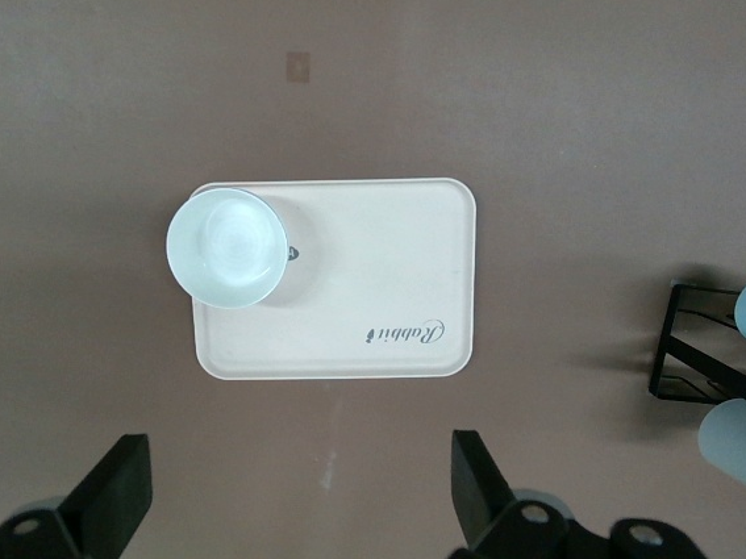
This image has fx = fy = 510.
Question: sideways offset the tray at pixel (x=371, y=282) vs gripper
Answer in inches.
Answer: 1.9 in right.

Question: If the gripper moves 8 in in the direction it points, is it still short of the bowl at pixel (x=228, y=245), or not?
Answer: Yes.

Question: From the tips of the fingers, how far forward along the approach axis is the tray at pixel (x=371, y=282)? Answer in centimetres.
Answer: Around 39.6 cm.

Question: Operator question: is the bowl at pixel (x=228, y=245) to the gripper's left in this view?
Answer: Yes.

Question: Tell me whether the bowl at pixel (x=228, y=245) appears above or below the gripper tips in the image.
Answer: Above.

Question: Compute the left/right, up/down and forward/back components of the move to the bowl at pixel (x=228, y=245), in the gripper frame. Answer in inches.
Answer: 4.1 in left, 1.3 in up and 14.8 in forward.

